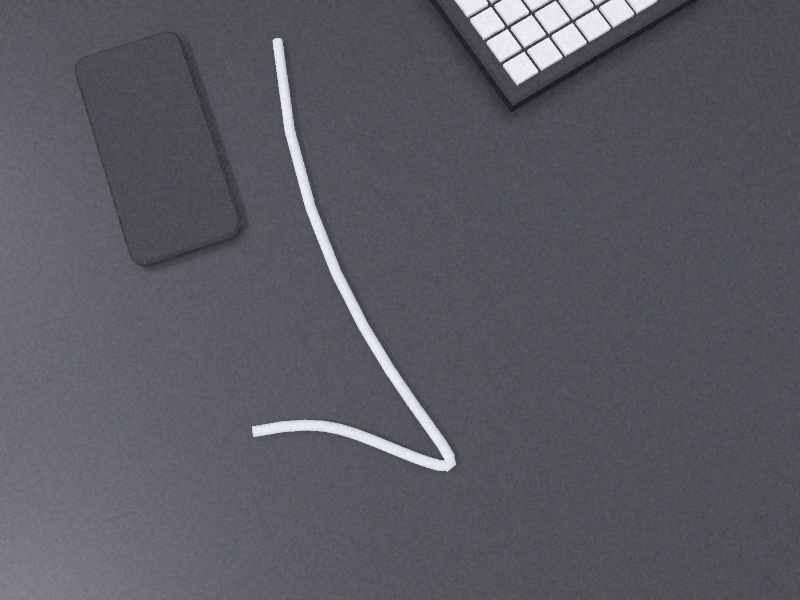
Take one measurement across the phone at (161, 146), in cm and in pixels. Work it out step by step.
Real span ≈ 7.1 cm
Edge pixels: (103, 165), (211, 131)
Span in pixels = √((211 - 103)² + (165 - 131)²) = 113 px
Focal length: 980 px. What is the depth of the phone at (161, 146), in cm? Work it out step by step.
Depth = focal length × real span / span in pixels = 980 × 7.1 / 113 = 61.6 cm
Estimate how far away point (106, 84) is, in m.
0.632
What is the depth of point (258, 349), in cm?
59.9
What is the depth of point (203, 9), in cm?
65.5
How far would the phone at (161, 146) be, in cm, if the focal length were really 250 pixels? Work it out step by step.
Depth = focal length × real span / span in pixels = 250 × 7.1 / 113 = 15.7 cm
